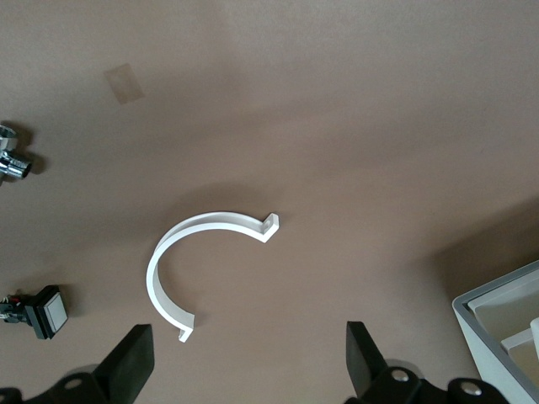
How much approach distance remains between the fingertips and the white curved strip (centimeters)?

18.3 cm.

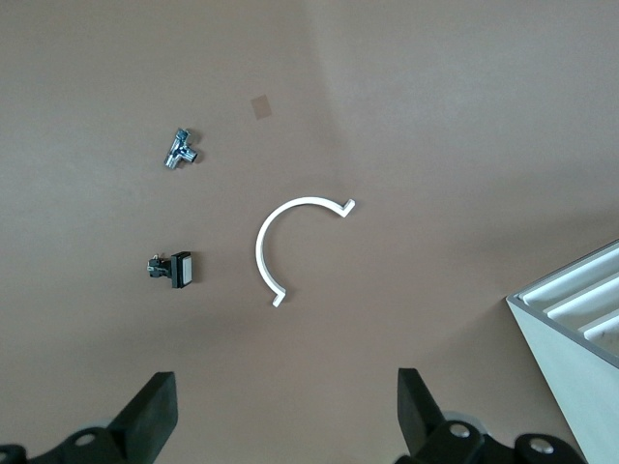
How much approach distance remains between the fingertips and the white curved clip (centimeters)?

40.4 cm.

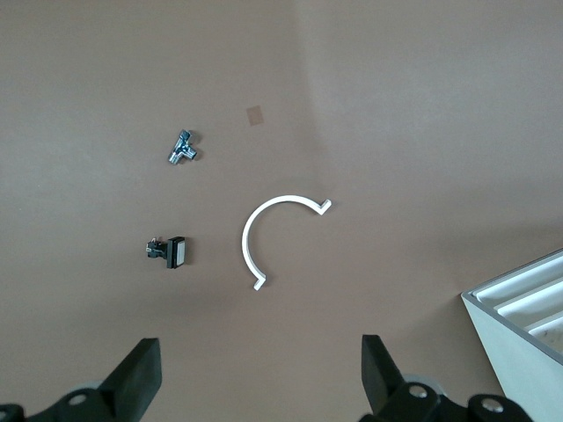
How much approach distance remains between the fingertips and the white curved strip (centimeters)?

42.5 cm.

